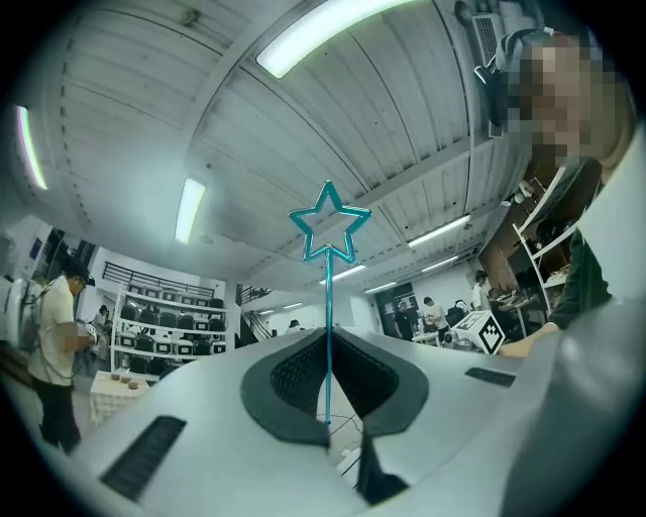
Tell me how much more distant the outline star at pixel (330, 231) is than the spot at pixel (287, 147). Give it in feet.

3.3 feet, approximately.

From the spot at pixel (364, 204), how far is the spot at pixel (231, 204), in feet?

Roughly 5.7 feet.

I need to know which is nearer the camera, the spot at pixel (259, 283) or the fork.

I can't answer that: there isn't a fork in the photo.

